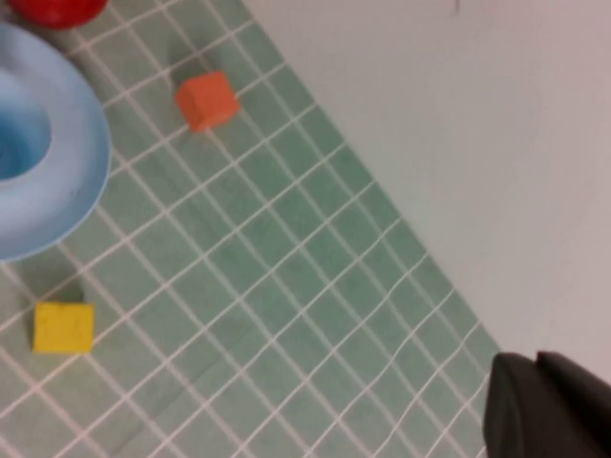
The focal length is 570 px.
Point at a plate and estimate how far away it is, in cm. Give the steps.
Pixel: (67, 182)
Edge pixels: (55, 51), (55, 243)
Apparent size = 243 - 51 = 192 px
True size ≈ 15.0 cm
Distance from the camera = focal length * true size / apparent size = 570 * 15.0 / 192 = 44.5 cm
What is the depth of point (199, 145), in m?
0.519
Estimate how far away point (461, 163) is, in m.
0.527
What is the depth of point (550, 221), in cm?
50.2
